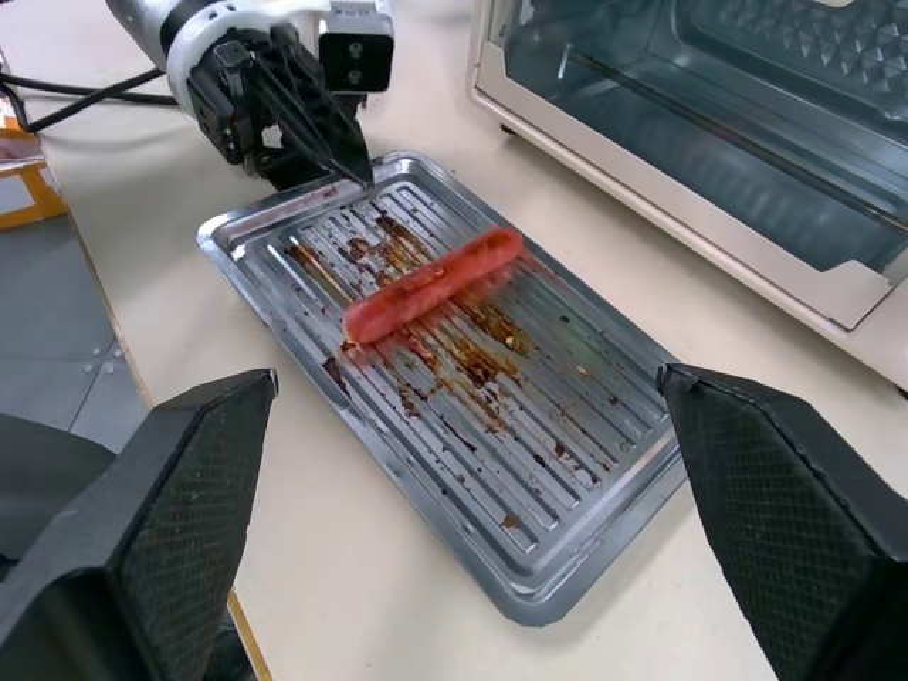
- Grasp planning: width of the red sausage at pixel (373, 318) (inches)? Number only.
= 0.8
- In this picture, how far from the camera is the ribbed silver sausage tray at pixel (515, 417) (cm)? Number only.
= 25.5
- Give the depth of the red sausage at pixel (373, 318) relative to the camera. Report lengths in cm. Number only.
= 26.0
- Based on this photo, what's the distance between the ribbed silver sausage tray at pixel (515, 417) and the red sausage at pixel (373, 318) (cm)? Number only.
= 7.9
